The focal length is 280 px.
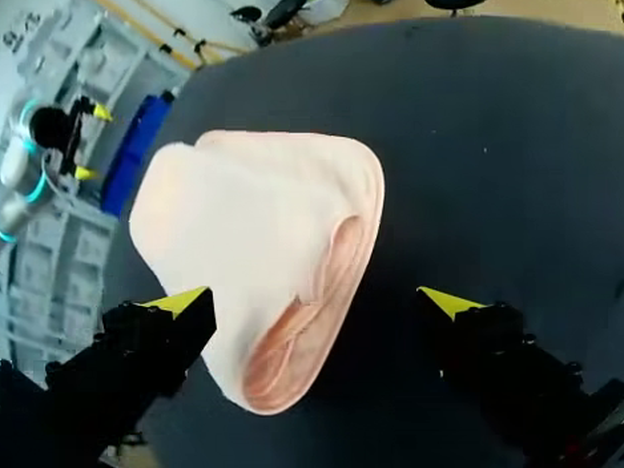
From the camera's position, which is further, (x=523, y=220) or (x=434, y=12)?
(x=434, y=12)

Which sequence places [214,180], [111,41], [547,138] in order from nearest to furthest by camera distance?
1. [547,138]
2. [214,180]
3. [111,41]

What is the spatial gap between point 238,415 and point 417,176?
0.818ft

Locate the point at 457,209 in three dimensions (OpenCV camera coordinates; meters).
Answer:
(0.086, -0.013, 0.150)

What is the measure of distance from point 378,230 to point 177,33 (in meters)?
2.260

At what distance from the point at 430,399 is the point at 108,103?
6.982 feet

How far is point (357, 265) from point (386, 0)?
1.953m

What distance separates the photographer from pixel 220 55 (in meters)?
1.876

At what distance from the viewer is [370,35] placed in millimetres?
243

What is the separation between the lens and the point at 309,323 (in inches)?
7.24

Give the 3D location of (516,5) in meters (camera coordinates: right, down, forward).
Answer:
(1.052, -1.100, 0.756)

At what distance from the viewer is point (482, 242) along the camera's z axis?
0.135m

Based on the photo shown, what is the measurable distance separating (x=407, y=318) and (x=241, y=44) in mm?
2557

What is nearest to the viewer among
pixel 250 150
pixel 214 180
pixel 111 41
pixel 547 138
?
pixel 547 138

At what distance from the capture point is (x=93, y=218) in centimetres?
156.1

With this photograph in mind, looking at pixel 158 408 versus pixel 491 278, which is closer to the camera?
pixel 491 278

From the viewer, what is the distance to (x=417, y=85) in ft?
0.624

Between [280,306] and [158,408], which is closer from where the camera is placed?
[280,306]

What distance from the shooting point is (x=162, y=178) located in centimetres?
33.2

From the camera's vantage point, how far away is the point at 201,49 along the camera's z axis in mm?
1676

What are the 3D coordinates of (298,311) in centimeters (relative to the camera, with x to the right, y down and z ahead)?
(-0.8, 4.8, 16.8)

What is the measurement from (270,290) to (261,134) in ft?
0.647

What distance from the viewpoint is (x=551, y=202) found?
112mm
